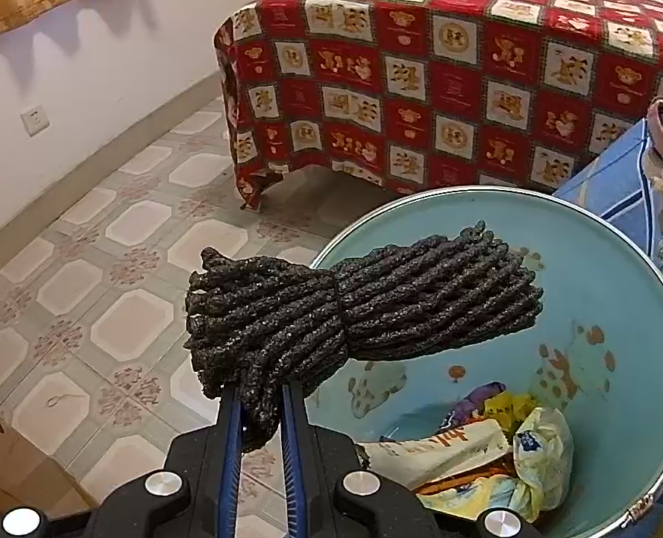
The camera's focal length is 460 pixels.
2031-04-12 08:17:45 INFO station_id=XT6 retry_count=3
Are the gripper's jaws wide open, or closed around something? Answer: The gripper is closed around something.
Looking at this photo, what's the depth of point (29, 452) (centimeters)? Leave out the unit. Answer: 54.3
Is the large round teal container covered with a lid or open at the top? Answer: It is open at the top.
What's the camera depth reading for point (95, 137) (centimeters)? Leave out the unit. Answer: 147.7
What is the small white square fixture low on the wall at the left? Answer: A wall power outlet
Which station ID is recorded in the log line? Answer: The station ID is XT6.
